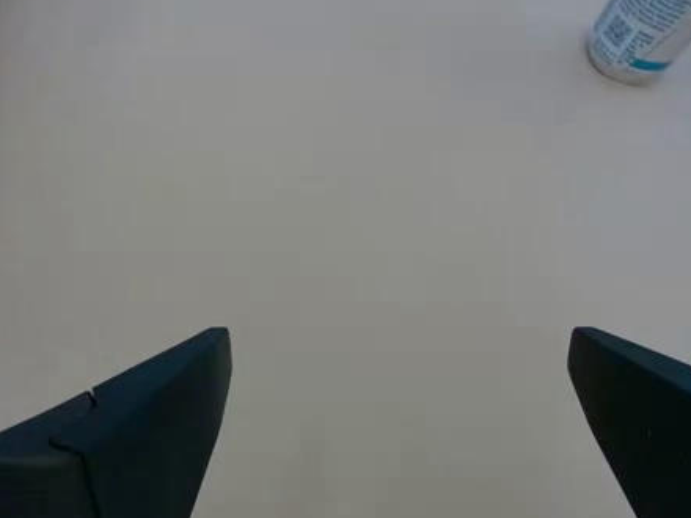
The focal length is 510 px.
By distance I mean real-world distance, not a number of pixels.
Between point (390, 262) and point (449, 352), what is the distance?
5.2 cm

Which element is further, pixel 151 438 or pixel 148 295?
pixel 148 295

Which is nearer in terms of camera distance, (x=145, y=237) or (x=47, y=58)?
(x=145, y=237)

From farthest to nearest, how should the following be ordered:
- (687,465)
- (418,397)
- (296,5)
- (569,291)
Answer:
1. (296,5)
2. (569,291)
3. (418,397)
4. (687,465)

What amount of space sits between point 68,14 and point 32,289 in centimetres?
17.0

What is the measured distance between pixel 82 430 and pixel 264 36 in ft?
0.941

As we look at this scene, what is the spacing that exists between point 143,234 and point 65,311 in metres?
0.048

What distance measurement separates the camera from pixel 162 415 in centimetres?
7.6

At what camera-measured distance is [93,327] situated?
0.710 feet

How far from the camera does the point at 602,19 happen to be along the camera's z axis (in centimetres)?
31.0

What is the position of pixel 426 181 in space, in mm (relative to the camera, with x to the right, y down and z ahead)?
(44, -43, 278)

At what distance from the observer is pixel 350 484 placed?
19.8cm

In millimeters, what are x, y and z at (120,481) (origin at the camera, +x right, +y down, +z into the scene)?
(-29, 29, 66)

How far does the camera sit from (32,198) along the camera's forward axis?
243 mm

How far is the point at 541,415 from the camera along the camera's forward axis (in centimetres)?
22.2

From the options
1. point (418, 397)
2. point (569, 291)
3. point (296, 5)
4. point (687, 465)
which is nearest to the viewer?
point (687, 465)

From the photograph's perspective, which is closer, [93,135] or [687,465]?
[687,465]

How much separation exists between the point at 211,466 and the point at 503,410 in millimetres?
125

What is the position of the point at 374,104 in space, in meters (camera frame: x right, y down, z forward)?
(0.017, -0.090, 0.296)

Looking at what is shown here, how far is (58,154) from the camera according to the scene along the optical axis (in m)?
0.255

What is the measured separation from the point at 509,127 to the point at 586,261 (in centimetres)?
9.2

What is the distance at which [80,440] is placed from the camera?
61mm

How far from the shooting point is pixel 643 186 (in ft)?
0.973
